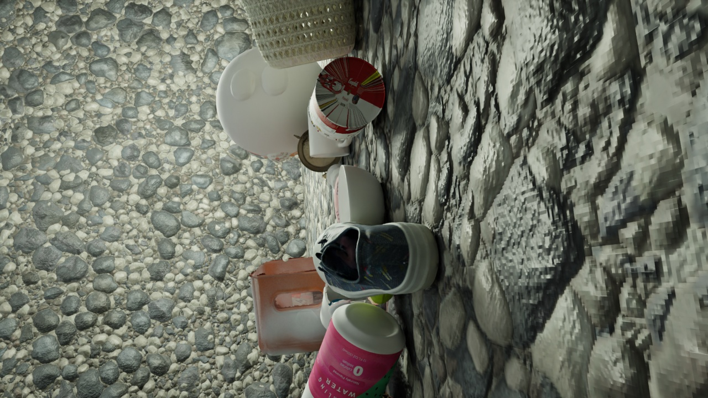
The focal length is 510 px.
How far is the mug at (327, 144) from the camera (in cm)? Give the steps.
Endpoints: (308, 107), (348, 154)
Real size ≈ 11.2 cm
Size in the image = √((348 - 308)² + (154 - 107)²) = 62 px
Depth = focal length × real size / size in the image = 510 × 11.2 / 62 = 92.1 cm
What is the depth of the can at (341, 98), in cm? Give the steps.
Endpoints: (346, 56), (346, 140)
Real size ≈ 10.9 cm
Size in the image = 140 - 56 = 84 px
Depth = focal length × real size / size in the image = 510 × 10.9 / 84 = 66.2 cm
